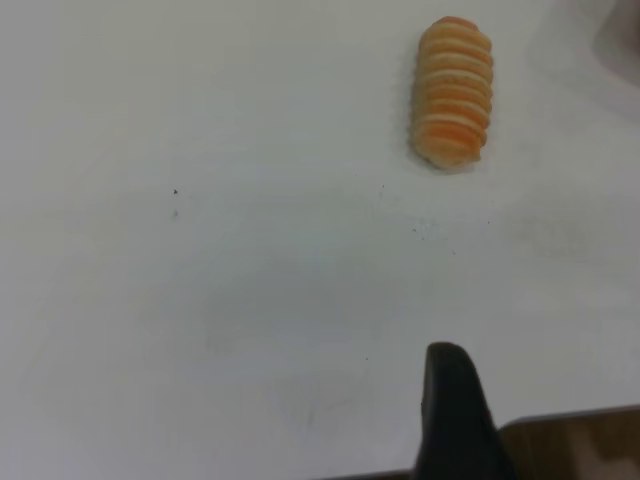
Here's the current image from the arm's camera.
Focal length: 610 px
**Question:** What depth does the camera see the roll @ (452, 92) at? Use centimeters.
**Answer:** 49.4 cm

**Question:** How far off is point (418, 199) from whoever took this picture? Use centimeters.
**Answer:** 50.1 cm

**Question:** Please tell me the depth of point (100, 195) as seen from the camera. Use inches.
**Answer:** 19.5 in

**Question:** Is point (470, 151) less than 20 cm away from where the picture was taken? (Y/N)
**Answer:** N

